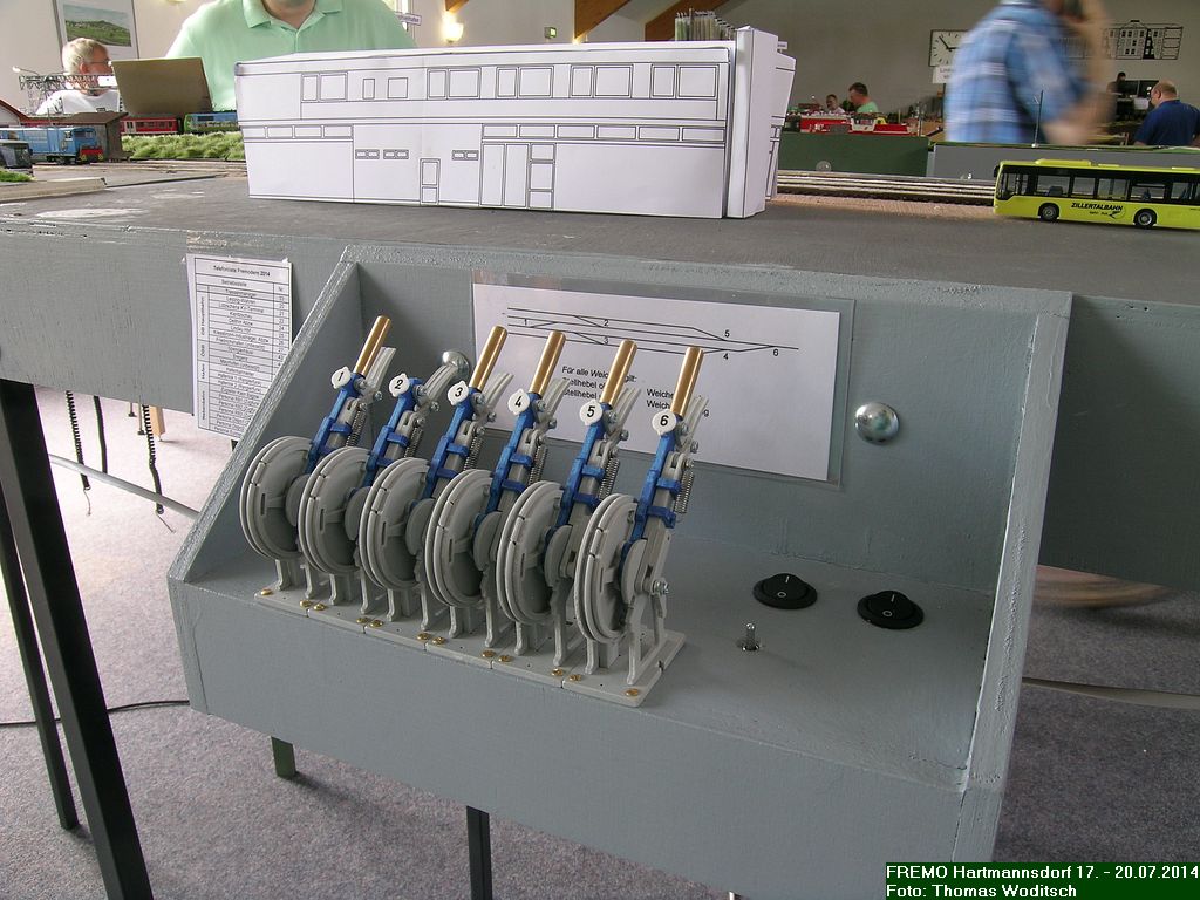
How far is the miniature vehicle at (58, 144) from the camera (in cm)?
133.2
